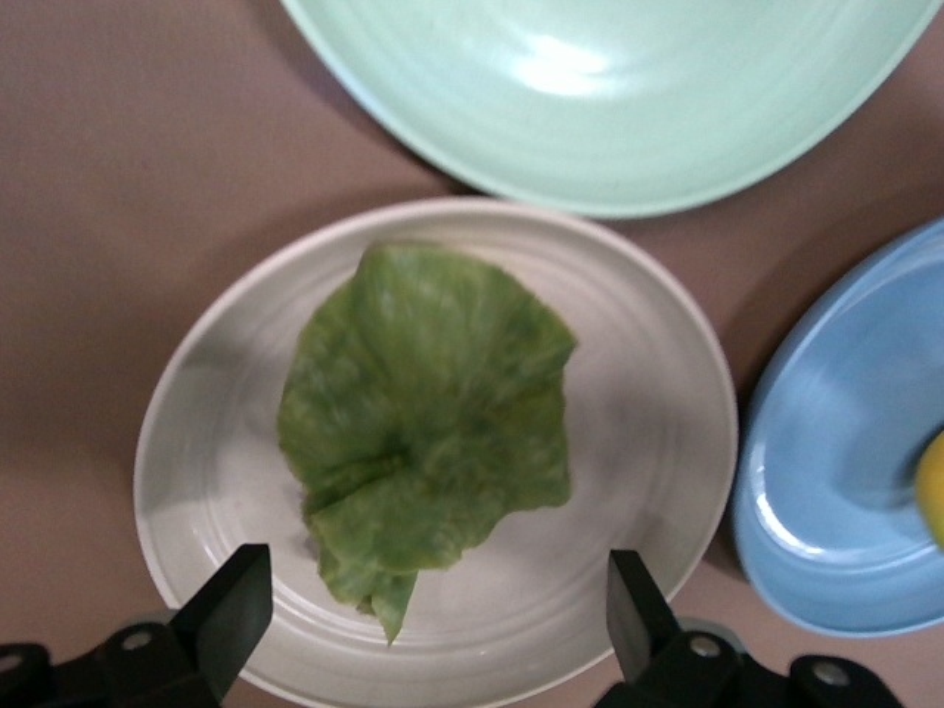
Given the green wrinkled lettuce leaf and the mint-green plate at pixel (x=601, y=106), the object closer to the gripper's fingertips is the green wrinkled lettuce leaf.
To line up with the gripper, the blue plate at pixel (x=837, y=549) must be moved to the left in this image.
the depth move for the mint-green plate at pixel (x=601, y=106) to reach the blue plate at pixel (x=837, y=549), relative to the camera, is farther
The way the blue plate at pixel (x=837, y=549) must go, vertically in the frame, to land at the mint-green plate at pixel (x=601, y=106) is up.
